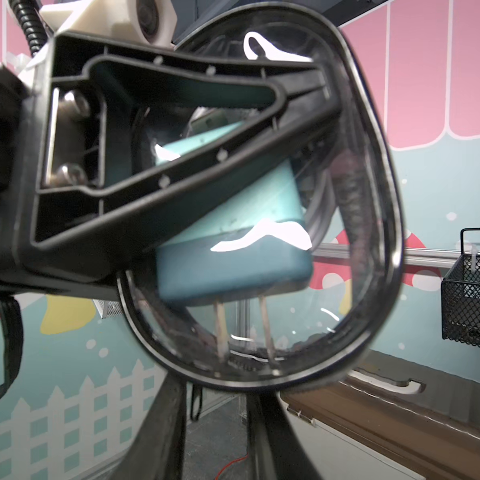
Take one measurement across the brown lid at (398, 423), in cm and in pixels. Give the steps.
Actual span ≈ 17.1 cm
Opposite edges: (388, 457), (417, 364)
Span in pixels = √((417 - 388)² + (457 - 364)²) = 97 px
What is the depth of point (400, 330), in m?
0.569
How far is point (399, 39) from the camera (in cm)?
57.1
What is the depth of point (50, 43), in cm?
7.0
